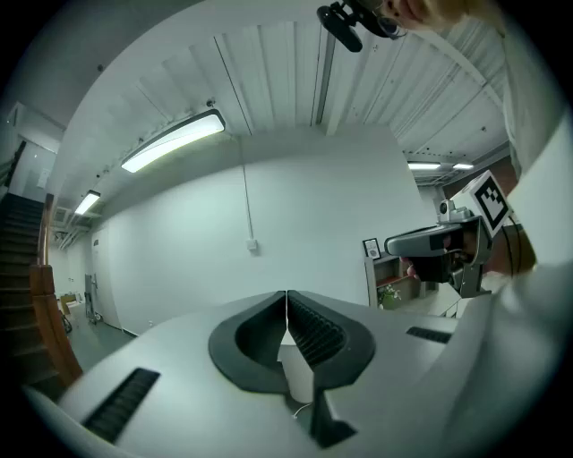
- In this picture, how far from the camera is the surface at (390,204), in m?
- 1.22 metres
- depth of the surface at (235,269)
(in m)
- 1.20 metres
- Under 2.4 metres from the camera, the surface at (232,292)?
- yes
